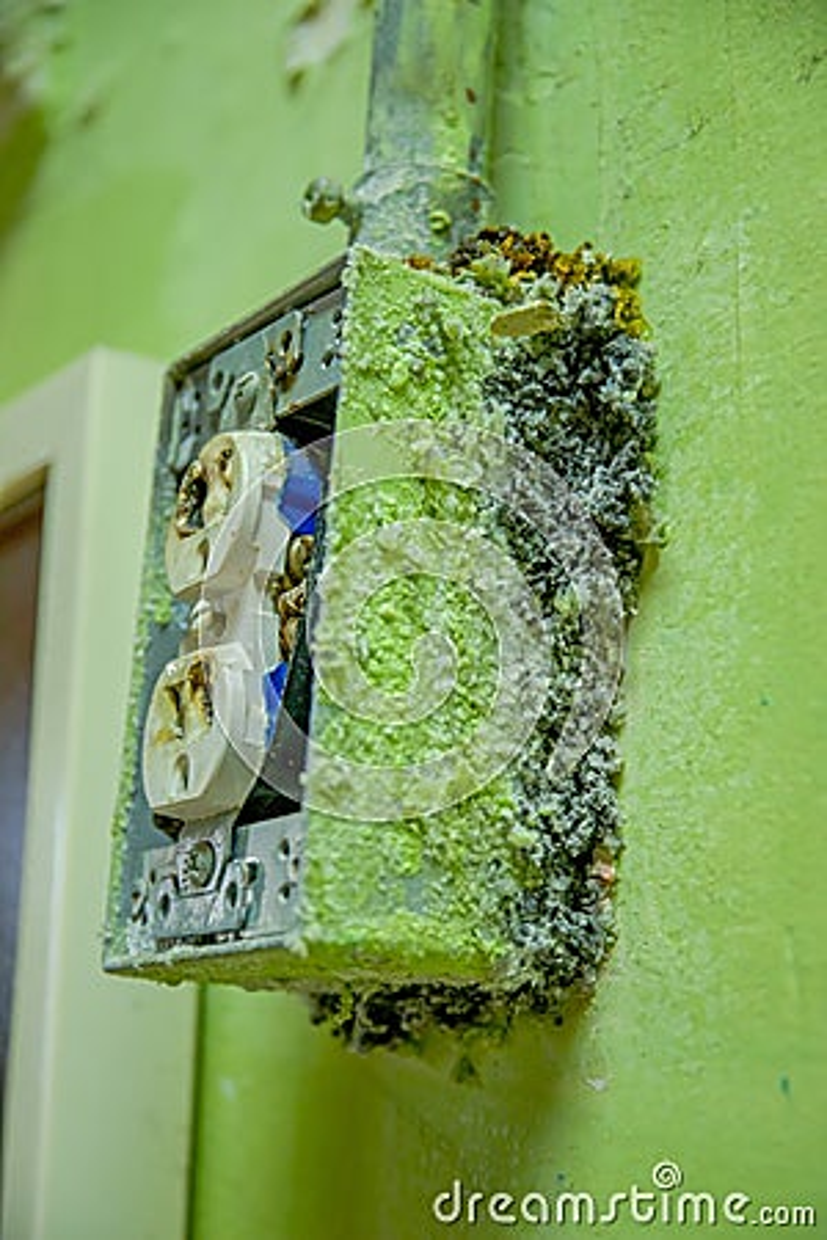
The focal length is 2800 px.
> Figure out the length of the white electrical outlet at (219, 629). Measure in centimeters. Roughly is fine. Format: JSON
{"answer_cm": 7}
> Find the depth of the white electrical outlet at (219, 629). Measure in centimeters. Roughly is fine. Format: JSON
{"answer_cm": 49}
